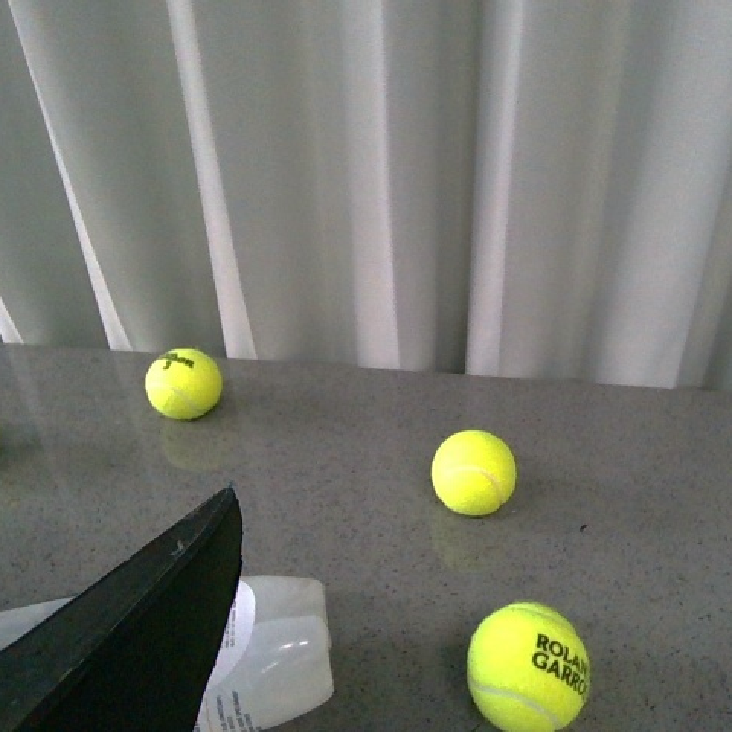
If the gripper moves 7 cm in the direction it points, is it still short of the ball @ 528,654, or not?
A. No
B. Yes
B

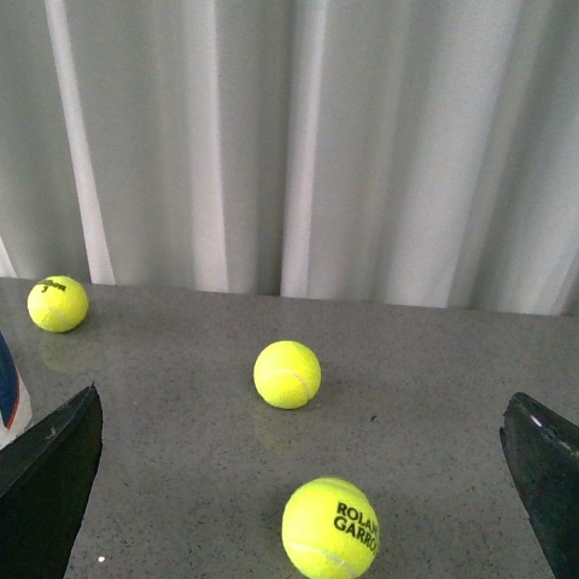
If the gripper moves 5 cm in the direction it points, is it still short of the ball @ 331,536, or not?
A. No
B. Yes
B

